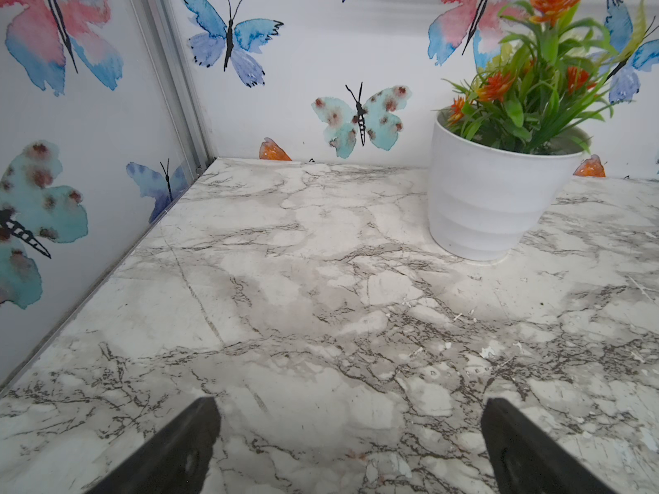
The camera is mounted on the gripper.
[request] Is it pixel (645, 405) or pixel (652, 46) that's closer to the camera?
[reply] pixel (645, 405)
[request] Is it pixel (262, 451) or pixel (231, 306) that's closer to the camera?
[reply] pixel (262, 451)
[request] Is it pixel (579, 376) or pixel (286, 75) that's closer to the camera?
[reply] pixel (579, 376)
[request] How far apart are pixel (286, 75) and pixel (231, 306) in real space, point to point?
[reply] approx. 33.9 cm
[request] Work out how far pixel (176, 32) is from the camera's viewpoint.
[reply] approx. 41.1 cm
